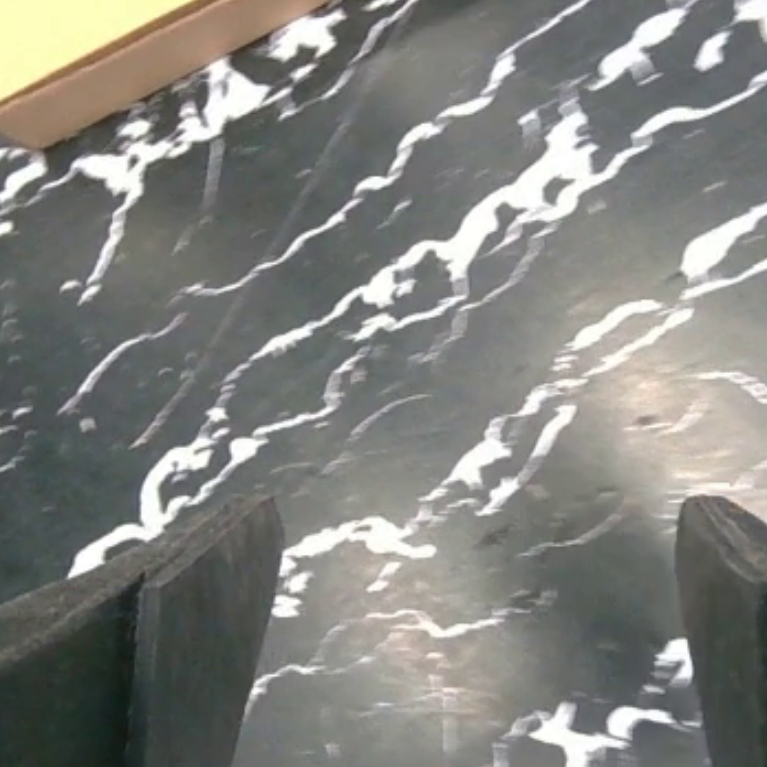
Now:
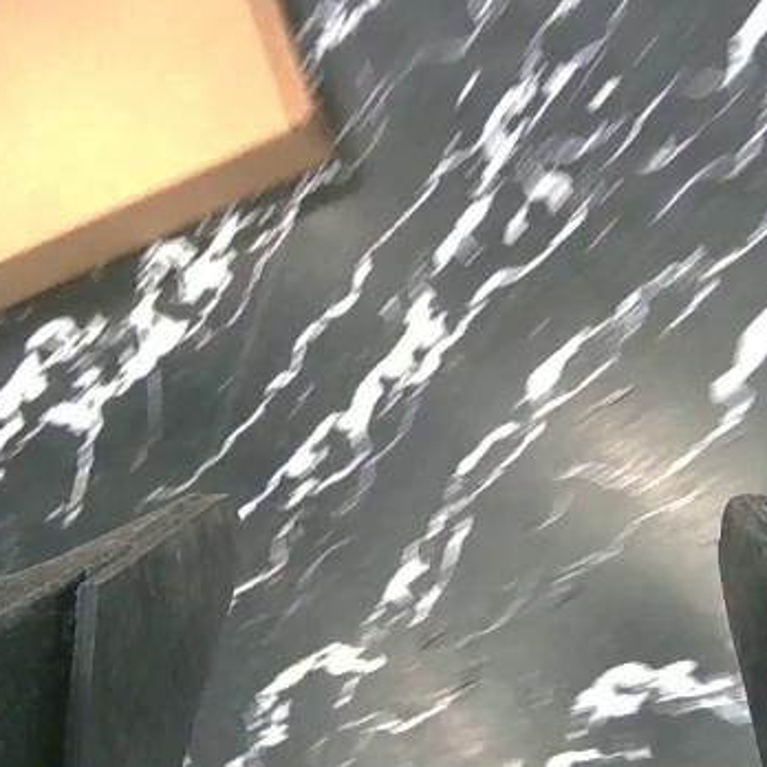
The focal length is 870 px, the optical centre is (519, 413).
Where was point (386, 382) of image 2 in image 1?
[506, 213]
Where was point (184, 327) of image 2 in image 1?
[265, 90]
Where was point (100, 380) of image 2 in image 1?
[150, 135]
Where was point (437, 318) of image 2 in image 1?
[584, 149]
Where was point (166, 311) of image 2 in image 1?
[247, 66]
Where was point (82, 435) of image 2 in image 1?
[119, 196]
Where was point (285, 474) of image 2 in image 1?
[358, 299]
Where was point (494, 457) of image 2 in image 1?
[623, 336]
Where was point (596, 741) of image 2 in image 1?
[672, 703]
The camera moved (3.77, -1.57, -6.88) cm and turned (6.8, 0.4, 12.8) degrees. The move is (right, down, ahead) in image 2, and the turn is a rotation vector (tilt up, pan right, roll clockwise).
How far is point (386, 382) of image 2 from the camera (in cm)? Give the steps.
Match in image 1: (506, 213)
Lens distortion: small
Corrected for the turn = (506, 213) rotated by (-6.8, -0.4, -12.8) degrees = (468, 327)
Disparity in x = 468 - 386 = 82 px
Pixels from centre = 468 - 519 = -51 px
Depth = (focal length × move right - pixels from centre × move ahead) / disparity = (870 × 3.77 - (-51) × (-6.88)) / 82 = (3279.9 - 350.88) / 82 = 2929.02 / 82 = 35.7 cm
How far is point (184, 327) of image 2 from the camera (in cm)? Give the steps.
Match in image 1: (265, 90)
Lens distortion: small
Corrected for the turn = (265, 90) rotated by (-6.8, -0.4, -12.8) degrees = (215, 264)
Disparity in y = 264 - 327 = -63 px
Pixels from centre = 264 - 413 = -149 px
Depth = (focal length × move down - pixels from centre × move ahead) / disparity = (870 × (-1.57) - (-149) × (-6.88)) / (-63) = (-1365.9 - 1025.12) / (-63) = -2391.02 / (-63) = 38.0 cm
